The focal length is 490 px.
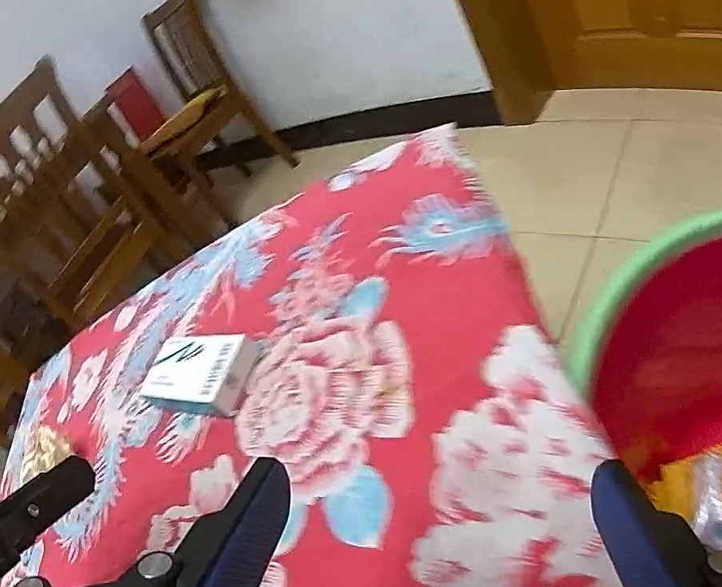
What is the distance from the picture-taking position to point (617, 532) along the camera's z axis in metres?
0.08

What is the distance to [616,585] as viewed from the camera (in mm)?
126

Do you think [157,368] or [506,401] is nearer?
[506,401]

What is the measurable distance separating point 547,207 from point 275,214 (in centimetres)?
85.2

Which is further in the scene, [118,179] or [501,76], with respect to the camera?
[501,76]

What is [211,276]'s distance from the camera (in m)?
0.42

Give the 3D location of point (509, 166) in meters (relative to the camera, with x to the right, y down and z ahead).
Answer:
(0.400, -0.360, 1.285)

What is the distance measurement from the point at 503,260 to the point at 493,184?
1.07 metres

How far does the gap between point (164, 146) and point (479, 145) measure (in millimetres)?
1116

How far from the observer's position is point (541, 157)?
1.24 m

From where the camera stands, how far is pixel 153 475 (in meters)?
0.29

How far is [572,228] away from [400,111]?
846mm

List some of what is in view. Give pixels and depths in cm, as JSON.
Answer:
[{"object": "box", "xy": [199, 373], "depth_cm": 29.7}, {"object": "wad", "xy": [44, 448], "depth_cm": 32.2}]

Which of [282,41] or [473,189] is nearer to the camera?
[473,189]

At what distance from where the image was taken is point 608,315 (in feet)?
0.74

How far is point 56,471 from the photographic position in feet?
0.56

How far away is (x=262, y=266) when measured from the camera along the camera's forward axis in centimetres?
38.4

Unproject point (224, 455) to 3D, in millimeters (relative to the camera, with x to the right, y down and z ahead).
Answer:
(-82, 91, 265)
